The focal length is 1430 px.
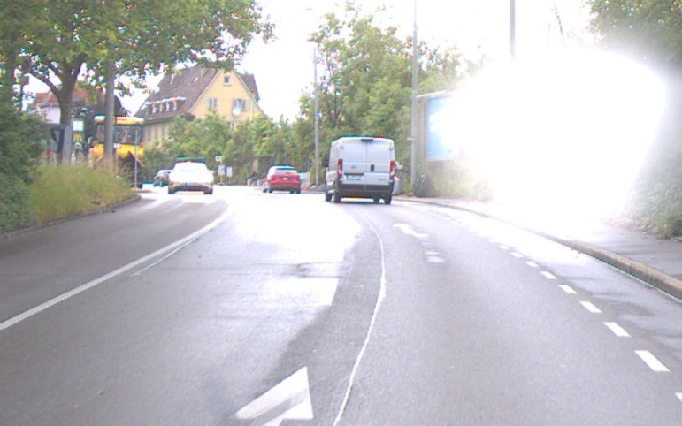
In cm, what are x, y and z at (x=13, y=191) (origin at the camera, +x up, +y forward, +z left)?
(36, 2501, 556)

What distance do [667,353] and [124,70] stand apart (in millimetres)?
32843

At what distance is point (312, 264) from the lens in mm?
19246

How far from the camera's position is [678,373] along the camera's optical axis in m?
9.90

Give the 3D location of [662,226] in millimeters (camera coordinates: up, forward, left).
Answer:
(-253, 26367, -6000)

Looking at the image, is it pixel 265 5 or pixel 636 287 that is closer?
pixel 636 287

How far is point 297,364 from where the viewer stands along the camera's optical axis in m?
10.1

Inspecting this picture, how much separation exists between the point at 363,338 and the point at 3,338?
286 cm

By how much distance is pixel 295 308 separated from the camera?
13767 mm

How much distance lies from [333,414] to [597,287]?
28.8 ft

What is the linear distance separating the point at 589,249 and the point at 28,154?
10016 mm

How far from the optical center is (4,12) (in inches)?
1305

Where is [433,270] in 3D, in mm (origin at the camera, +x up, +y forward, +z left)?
(-707, 18457, -1203)

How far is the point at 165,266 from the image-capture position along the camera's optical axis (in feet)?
62.5

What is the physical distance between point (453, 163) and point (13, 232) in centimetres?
3554

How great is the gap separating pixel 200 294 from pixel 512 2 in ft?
103

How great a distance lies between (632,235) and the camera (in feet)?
80.4

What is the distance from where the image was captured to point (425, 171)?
65.7m

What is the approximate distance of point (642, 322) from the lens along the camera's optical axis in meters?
13.1
